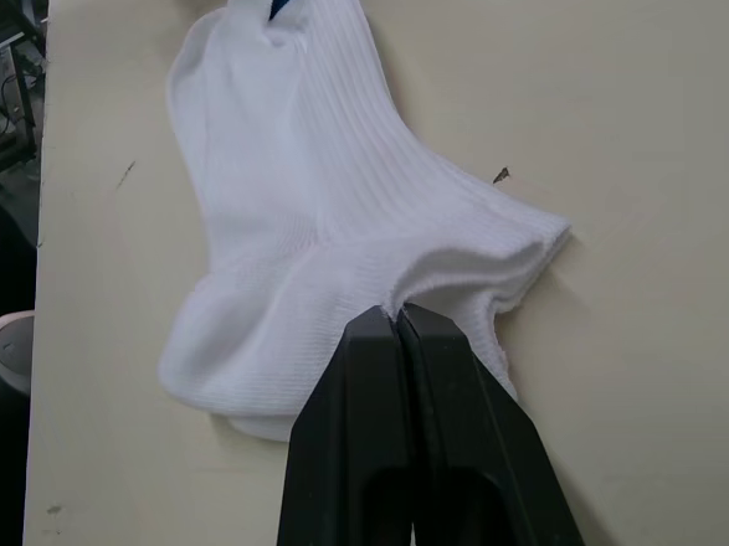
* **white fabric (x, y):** [329, 222]
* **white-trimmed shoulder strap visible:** no
